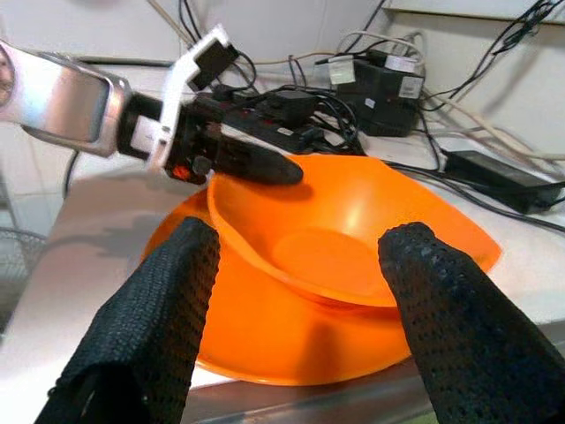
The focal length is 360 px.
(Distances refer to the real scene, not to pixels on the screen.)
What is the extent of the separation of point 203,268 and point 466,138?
596 mm

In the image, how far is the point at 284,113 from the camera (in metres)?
0.512

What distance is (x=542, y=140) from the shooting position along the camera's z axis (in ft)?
1.550

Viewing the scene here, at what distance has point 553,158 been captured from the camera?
42.6 cm

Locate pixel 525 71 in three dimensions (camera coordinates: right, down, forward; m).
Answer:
(0.345, -0.192, 0.497)

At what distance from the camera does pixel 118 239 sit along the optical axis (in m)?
0.280

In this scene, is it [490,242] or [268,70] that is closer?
[490,242]

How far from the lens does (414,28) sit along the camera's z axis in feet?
2.342

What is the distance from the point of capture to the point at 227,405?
0.566 ft

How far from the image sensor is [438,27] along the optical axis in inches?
25.73

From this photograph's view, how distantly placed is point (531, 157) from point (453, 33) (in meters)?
0.296

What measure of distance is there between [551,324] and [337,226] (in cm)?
17.9

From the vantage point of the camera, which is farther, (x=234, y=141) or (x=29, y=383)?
(x=234, y=141)

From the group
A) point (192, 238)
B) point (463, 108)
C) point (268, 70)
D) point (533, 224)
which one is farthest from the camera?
point (268, 70)

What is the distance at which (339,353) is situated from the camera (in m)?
0.198

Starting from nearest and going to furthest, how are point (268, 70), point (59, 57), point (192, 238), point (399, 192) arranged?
point (192, 238)
point (59, 57)
point (399, 192)
point (268, 70)

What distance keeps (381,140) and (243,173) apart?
1.298 ft

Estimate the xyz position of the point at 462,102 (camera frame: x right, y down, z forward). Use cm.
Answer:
(30.5, -17.6, 59.6)

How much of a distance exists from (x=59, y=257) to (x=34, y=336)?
0.072 m

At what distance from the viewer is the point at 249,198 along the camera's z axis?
0.961 feet

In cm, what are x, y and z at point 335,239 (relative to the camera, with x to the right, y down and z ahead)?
(4.5, 2.9, 30.6)

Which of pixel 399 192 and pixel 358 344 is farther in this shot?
pixel 399 192

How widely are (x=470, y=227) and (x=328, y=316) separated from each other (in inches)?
4.89
